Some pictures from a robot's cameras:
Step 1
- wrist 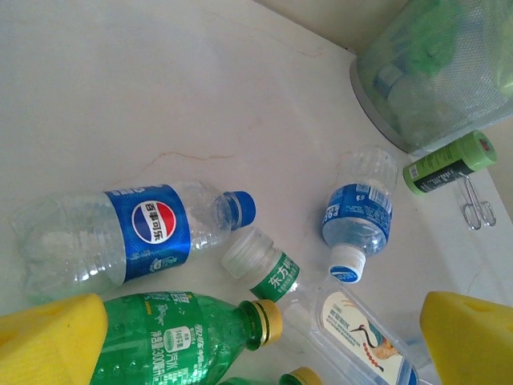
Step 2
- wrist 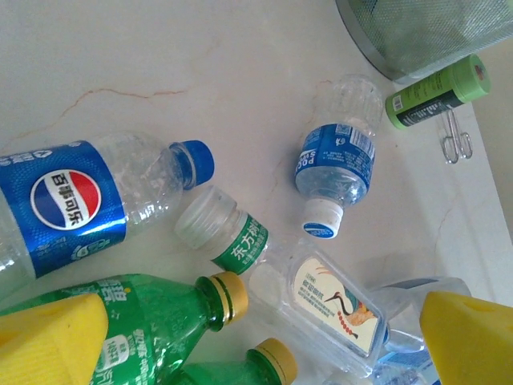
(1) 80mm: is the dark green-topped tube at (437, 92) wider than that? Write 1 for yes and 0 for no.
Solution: 0
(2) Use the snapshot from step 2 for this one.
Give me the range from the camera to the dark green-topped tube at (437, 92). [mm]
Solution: Around 370mm.
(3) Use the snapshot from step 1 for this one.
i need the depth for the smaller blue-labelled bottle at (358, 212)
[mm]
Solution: I'd say 289mm.
